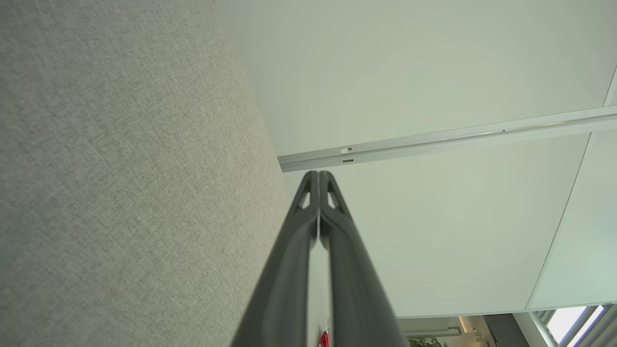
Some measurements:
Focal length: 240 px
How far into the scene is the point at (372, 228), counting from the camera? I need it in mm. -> 917
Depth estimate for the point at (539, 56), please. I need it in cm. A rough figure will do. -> 52
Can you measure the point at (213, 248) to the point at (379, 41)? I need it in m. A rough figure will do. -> 0.60
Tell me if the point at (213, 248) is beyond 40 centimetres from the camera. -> Nope.
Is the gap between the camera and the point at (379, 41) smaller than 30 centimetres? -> Nope.
